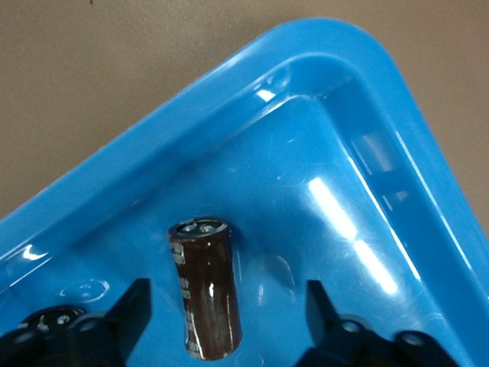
Measured at the fingertips, my distance to the brown electrolytic capacitor is 4.0 cm.
